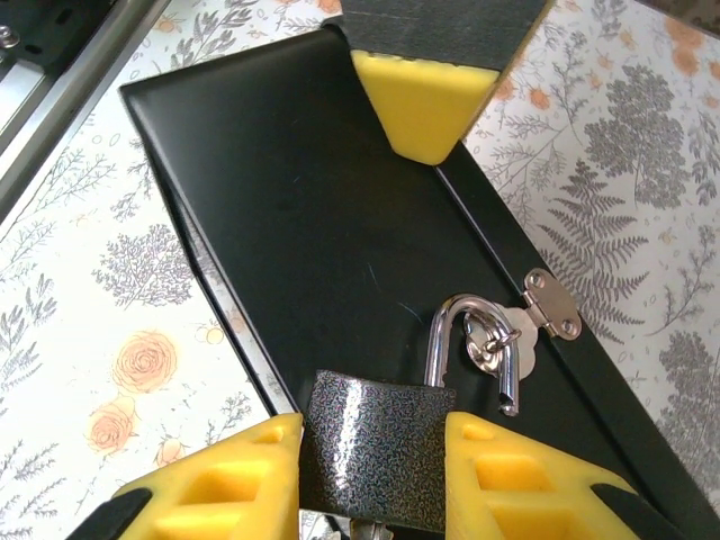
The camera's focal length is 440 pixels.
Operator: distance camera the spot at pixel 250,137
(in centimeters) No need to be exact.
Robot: 12 cm
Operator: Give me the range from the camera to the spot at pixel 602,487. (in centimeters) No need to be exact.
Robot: 6 cm
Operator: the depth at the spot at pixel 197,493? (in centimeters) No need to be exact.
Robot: 7 cm
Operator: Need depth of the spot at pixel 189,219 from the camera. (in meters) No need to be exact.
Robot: 0.11 m
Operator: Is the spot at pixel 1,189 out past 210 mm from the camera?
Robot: Yes
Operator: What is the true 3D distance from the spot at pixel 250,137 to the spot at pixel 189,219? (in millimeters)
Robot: 30 mm
